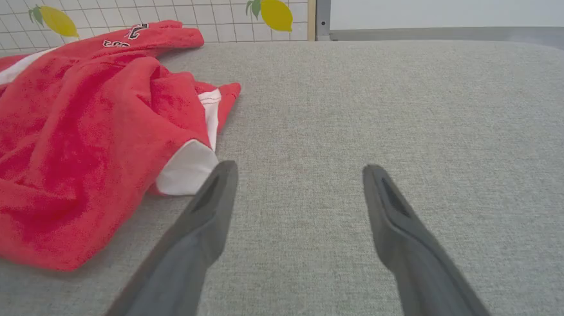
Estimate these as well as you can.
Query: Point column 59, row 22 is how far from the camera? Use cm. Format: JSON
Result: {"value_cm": 83.9}
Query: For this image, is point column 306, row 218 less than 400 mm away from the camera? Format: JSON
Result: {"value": true}
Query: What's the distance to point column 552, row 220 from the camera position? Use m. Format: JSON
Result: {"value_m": 0.179}
